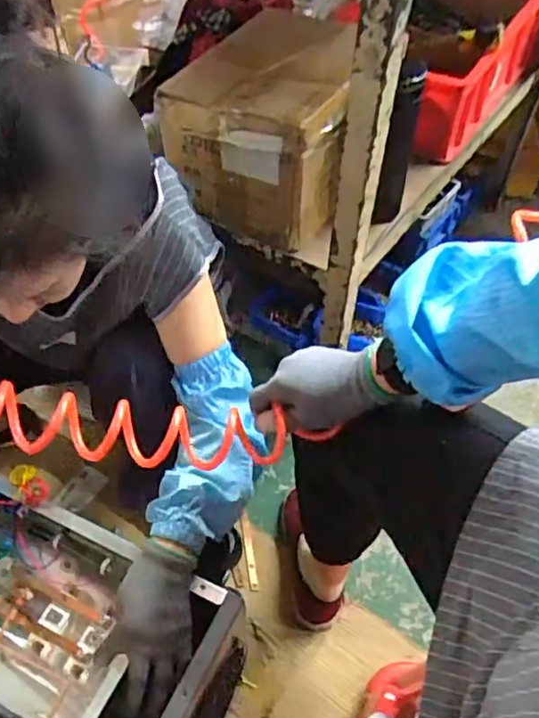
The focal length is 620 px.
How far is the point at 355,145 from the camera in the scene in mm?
779

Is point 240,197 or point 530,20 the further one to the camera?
point 530,20

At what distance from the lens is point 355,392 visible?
1.870ft

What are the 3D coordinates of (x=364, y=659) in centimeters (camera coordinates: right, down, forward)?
(14.0, 46.0, 91.9)

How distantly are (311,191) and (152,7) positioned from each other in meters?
0.85

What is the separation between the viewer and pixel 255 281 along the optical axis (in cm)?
122.1

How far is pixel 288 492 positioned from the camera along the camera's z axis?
1.11 m

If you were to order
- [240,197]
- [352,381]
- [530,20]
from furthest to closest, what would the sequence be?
[530,20], [240,197], [352,381]

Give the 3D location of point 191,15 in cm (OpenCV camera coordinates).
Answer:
(-14.2, -56.4, 109.6)

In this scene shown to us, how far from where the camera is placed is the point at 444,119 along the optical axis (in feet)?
3.56

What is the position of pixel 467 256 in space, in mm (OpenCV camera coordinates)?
(157, -79, 548)

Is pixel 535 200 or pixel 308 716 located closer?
pixel 308 716

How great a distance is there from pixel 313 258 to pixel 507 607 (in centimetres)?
63.8

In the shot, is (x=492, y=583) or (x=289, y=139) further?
(x=289, y=139)

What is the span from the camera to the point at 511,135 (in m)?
1.46

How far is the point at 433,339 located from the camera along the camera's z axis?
48.9cm

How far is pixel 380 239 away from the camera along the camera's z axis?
103.7cm

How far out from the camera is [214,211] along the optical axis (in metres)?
1.00

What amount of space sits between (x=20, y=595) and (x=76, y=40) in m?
1.25

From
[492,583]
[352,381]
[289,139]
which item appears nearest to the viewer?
[492,583]

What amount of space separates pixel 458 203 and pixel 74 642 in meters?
1.17

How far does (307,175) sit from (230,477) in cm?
45.1

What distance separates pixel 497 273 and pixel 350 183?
39.2 centimetres
